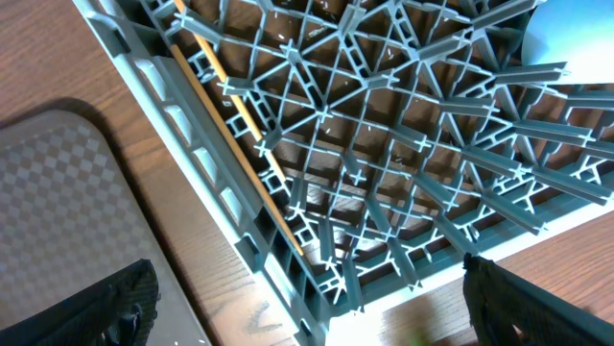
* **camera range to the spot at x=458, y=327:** 14.8 inches
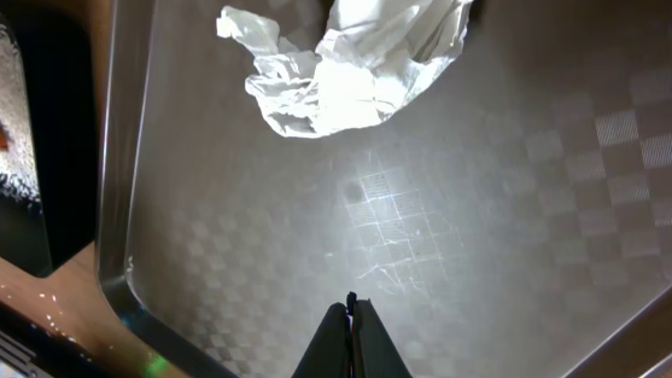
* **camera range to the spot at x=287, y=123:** 5.9 inches
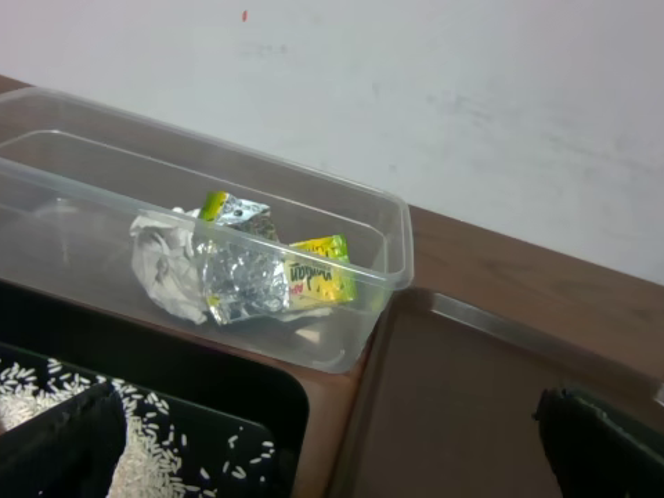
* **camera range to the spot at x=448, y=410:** 12.9 inches
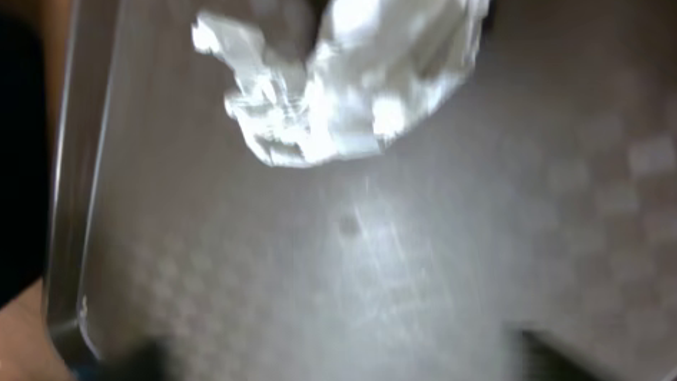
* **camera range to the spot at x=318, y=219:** 8.2 inches
